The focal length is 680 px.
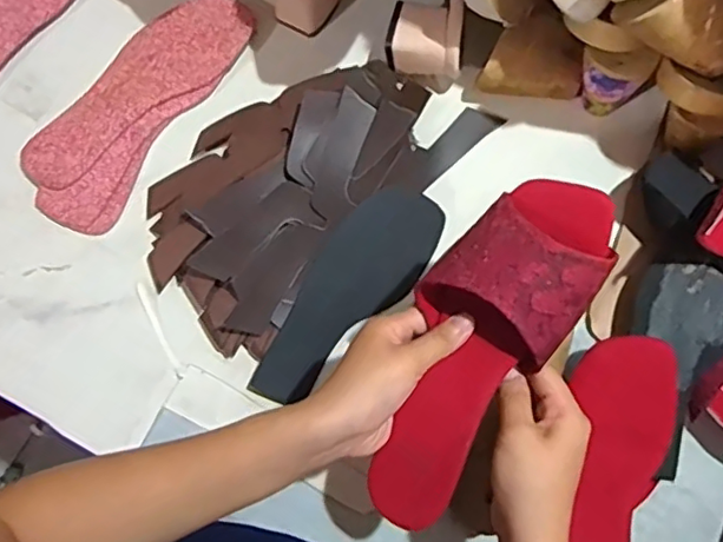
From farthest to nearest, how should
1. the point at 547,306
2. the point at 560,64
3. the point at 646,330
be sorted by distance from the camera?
the point at 560,64
the point at 646,330
the point at 547,306

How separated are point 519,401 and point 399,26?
340 millimetres

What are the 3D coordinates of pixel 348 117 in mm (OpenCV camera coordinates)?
(-11, -126, 555)

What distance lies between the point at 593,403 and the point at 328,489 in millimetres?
220

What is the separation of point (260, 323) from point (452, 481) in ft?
0.727

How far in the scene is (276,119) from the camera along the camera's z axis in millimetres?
588

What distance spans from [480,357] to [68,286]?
37.6cm

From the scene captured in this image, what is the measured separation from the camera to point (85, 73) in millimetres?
630

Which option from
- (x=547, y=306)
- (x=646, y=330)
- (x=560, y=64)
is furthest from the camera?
(x=560, y=64)

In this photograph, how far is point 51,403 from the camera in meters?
0.572

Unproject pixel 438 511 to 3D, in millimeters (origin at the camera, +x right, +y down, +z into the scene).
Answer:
(47, 146, 409)

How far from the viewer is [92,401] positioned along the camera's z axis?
0.569 m

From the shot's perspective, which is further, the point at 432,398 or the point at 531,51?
the point at 531,51

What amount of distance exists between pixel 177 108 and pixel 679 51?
422 millimetres

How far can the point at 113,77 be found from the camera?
2.061 ft

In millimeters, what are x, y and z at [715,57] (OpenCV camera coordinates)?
(252, -152, 475)

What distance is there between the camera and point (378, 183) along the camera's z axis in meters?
0.567

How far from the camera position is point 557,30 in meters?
0.571

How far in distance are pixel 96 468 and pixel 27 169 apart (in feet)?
1.087

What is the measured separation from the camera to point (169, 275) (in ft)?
1.914

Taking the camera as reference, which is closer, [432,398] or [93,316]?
[432,398]

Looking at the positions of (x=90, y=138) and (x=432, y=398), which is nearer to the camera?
(x=432, y=398)

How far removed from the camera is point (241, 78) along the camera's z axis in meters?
0.639
